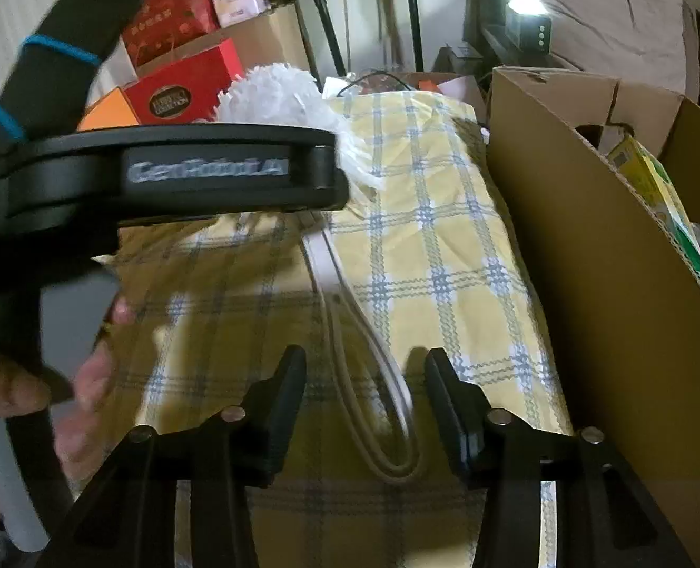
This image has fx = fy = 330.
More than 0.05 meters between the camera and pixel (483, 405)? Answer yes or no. Yes
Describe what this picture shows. A black gripper points at a fluffy white duster with a looped handle lying on a yellow plaid cloth, with a hand holding a black and grey device on the left and an open cardboard box on the right.
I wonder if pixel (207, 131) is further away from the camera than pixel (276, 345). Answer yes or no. No
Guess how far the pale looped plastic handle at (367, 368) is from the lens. In camera coordinates, the pale looped plastic handle at (367, 368) has a depth of 0.132 meters.
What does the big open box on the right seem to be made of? Brown cardboard
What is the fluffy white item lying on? A yellow cloth with a blue and white plaid pattern
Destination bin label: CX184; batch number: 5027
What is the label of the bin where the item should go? CX184
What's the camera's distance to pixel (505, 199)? Pixel (505, 199) sits 0.204 meters from the camera.
